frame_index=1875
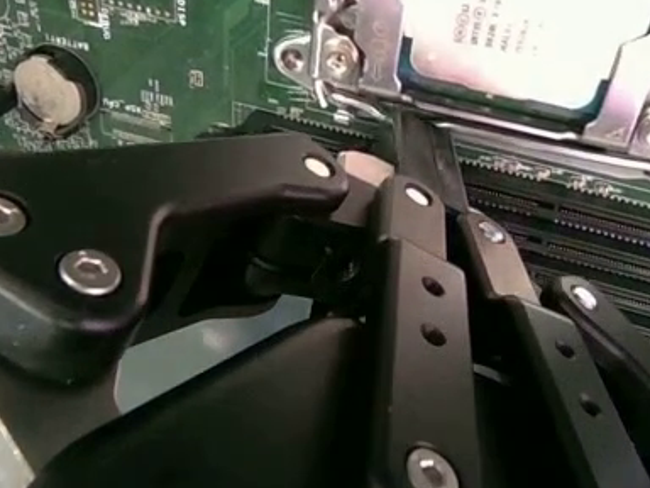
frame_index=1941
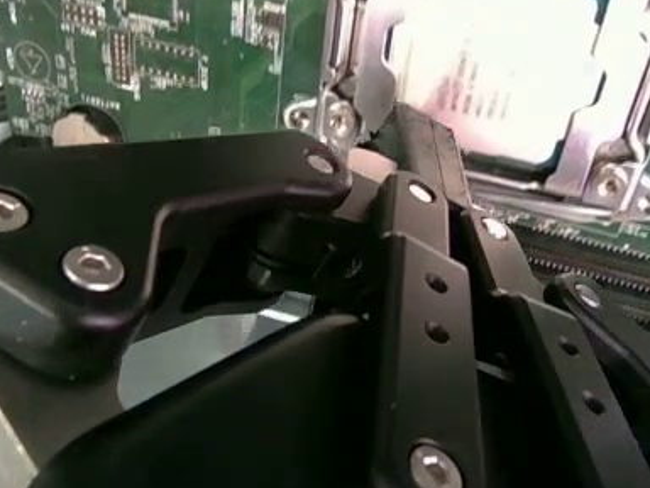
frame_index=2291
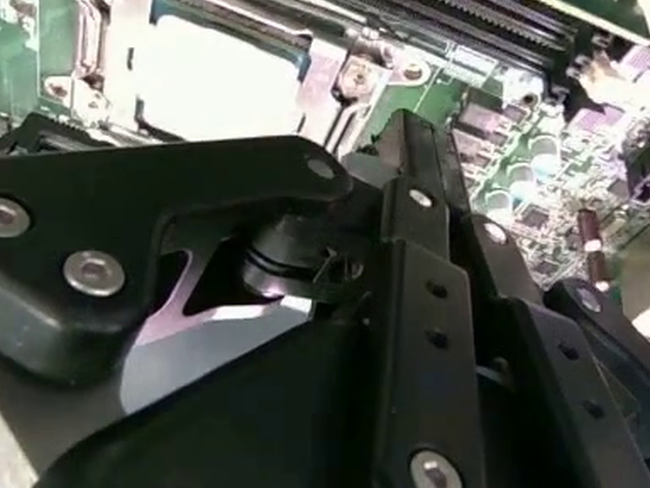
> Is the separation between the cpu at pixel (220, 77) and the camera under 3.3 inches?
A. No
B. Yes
A.
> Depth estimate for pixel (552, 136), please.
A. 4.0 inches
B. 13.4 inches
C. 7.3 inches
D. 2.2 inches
C.
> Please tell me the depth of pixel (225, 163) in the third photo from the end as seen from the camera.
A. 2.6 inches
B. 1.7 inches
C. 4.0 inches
C.
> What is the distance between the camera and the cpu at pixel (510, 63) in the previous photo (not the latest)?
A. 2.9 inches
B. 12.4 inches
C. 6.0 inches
C.
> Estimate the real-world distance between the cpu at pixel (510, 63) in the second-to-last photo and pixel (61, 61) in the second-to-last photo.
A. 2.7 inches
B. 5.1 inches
B.
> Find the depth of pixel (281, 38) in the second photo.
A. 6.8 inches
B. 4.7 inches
A.
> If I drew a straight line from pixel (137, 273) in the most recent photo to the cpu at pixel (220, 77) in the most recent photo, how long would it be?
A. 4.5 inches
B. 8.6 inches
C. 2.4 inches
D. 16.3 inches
A.
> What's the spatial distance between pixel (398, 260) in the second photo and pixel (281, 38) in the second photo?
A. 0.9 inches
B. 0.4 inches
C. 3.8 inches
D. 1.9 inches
C.
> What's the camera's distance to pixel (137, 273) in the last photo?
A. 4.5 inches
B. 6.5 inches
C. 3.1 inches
C.
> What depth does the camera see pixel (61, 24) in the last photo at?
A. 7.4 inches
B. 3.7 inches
A.
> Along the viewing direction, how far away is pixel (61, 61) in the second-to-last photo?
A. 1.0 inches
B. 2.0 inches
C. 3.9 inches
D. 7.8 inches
D.
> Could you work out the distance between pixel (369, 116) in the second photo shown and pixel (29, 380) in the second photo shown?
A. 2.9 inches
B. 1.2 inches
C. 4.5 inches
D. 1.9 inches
C.
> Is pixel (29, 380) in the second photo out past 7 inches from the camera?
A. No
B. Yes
A.
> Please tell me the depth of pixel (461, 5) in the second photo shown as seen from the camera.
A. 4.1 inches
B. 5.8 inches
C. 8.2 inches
B.
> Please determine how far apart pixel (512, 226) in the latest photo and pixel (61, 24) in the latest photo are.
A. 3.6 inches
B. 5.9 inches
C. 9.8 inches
B.
